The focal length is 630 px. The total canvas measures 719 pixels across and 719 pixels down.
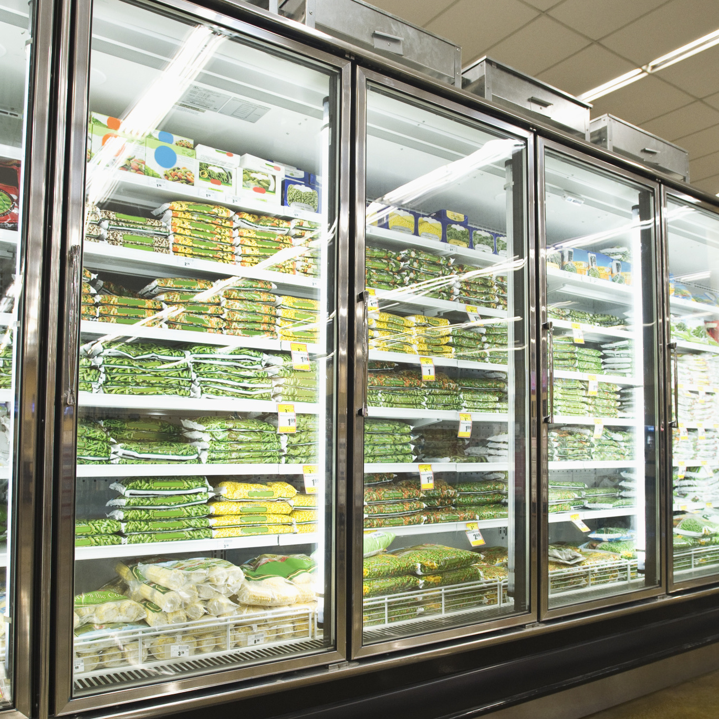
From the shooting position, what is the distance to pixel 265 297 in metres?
2.47

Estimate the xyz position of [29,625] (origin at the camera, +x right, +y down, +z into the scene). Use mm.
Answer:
(-806, 650, 1544)

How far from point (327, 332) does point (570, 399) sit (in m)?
1.65

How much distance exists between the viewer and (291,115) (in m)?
2.43

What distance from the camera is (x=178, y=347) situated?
237 centimetres

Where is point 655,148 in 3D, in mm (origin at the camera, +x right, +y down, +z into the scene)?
(1575, -1125, 3371)

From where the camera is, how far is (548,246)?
357cm

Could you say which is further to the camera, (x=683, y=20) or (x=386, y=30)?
(x=683, y=20)

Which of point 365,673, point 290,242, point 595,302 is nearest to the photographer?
point 365,673

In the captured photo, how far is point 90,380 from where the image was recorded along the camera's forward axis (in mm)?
2045

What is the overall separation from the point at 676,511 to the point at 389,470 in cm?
216

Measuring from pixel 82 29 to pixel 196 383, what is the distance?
116 cm

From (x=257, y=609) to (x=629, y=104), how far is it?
4.66 m

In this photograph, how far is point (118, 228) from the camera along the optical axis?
7.23 feet

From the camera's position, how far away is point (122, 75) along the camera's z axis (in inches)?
86.2

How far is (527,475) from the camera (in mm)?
2590

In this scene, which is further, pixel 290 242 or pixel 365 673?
pixel 290 242

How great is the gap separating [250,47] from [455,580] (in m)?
2.13

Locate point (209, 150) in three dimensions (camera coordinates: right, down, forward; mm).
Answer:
(-556, -775, 2352)

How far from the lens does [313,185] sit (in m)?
2.64

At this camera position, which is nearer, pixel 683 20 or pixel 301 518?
pixel 301 518

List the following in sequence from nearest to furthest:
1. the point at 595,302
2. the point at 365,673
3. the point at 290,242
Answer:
1. the point at 365,673
2. the point at 290,242
3. the point at 595,302

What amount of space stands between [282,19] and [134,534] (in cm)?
174
